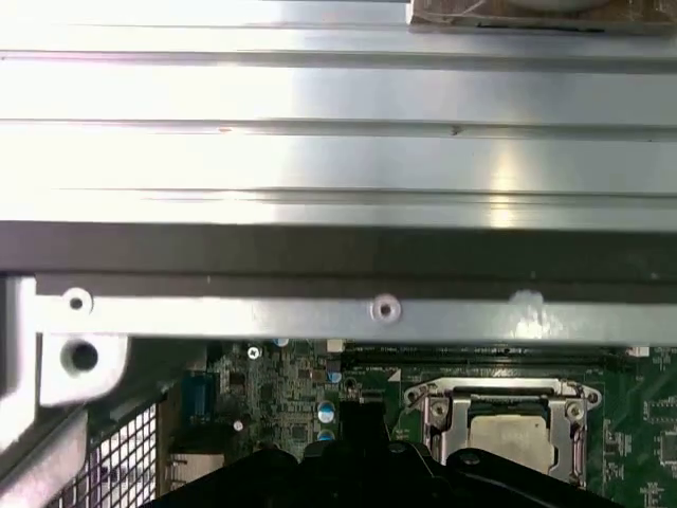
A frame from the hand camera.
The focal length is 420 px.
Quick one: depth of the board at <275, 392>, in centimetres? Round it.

About 22 cm

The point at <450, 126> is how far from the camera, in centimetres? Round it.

About 24 cm

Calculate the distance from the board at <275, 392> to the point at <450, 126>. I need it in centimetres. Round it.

About 18 cm

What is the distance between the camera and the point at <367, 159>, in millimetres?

About 242 mm

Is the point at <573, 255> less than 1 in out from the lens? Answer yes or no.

No

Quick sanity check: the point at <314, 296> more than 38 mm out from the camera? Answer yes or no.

Yes

